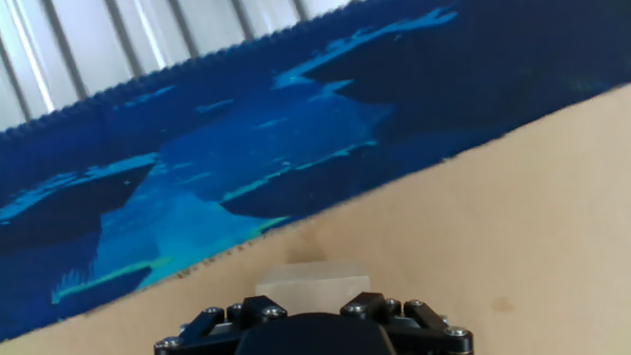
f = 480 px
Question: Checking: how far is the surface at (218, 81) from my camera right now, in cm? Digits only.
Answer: 33.2

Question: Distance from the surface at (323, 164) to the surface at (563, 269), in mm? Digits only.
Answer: 185

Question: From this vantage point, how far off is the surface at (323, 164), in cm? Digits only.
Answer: 33.4

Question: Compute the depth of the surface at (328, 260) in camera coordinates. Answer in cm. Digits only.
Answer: 32.8

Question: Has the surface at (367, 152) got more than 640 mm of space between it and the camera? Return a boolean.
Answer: false

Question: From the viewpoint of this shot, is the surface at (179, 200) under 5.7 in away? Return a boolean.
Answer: false

